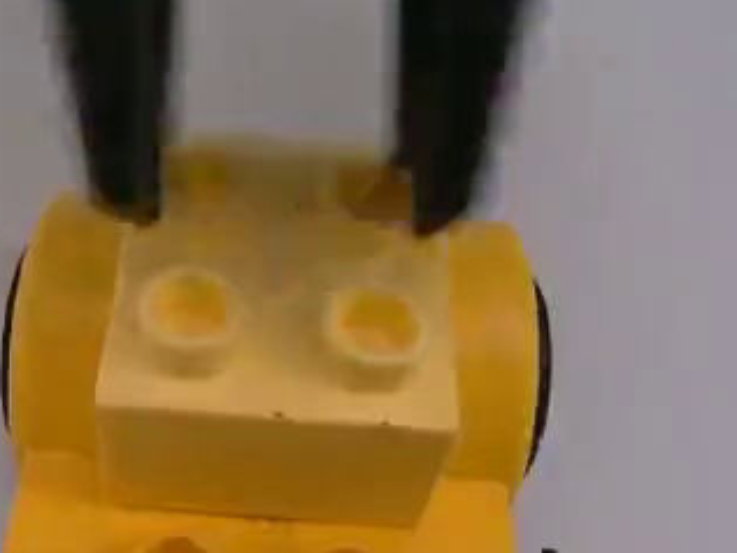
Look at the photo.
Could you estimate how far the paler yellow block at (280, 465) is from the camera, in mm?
84
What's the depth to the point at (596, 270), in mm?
148
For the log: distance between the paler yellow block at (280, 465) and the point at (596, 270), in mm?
80
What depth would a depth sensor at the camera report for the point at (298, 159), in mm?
95
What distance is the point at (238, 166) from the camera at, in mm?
93
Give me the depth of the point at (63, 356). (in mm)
90
